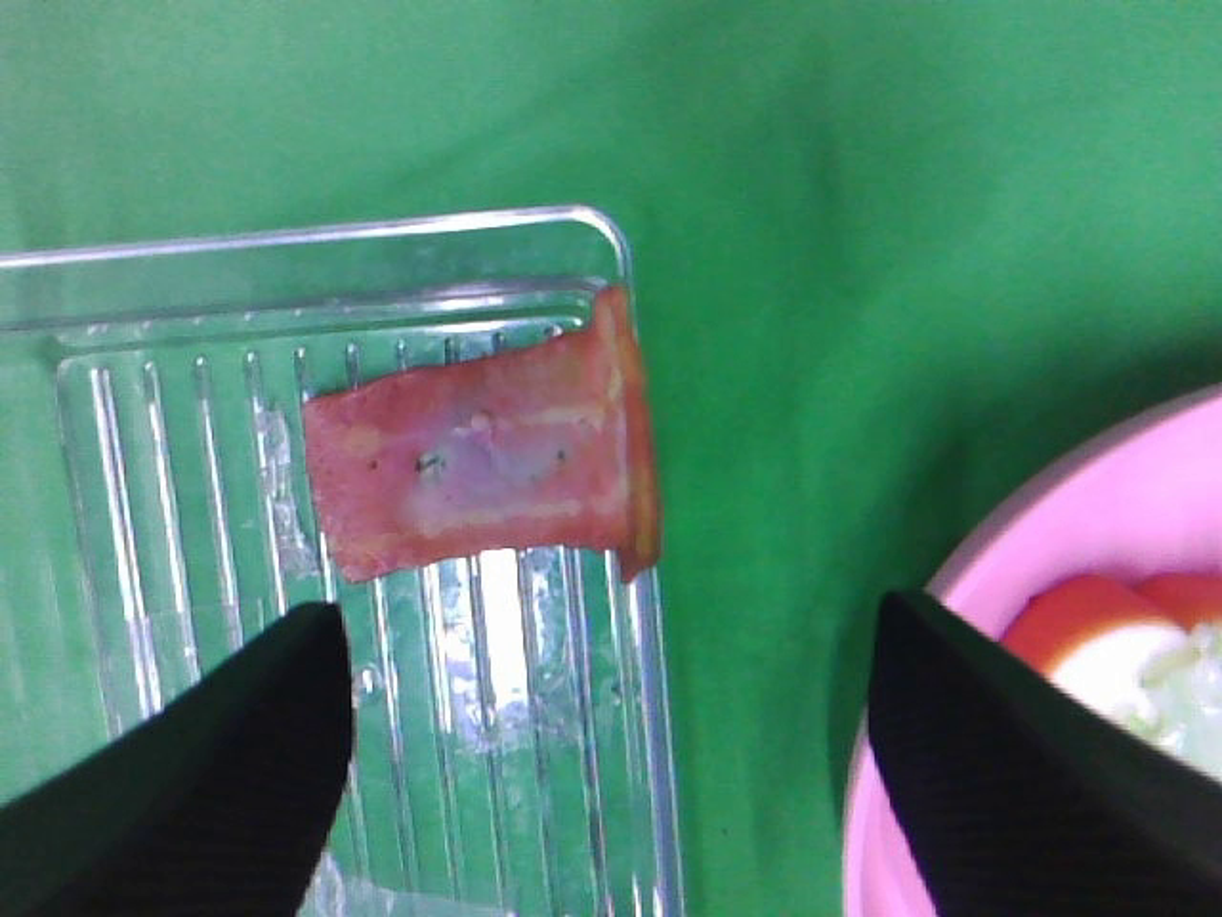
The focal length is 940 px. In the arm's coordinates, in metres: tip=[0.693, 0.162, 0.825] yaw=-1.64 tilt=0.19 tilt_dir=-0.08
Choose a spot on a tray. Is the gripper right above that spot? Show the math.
Tray: at (510, 788)
Spot straight below the gripper: (599, 515)
Error right in the picture ≈ -0.019 m
Error up in the picture ≈ -0.069 m
Picture right, in the arm's axes = (cos(yaw), sin(yaw)) = (cos(-1.64), sin(-1.64)) = (-0.069, -0.998)
Picture up, in the arm's axes = (-sin(yaw), cos(yaw)) = (0.998, -0.069)
Move = error right * picture right + error up * picture up = -0.019 * (-0.069, -0.998) + (-0.069) * (0.998, -0.069) = (-0.068, 0.024) m
Target = tip + move = (0.693, 0.162) + (-0.068, 0.024) = (0.625, 0.186) m
Distance to move = sqrt((-0.068)^2 + 0.024^2) = 0.072 m
Lined up (within 0.02 m)? 0.072 >= 0.02, so no
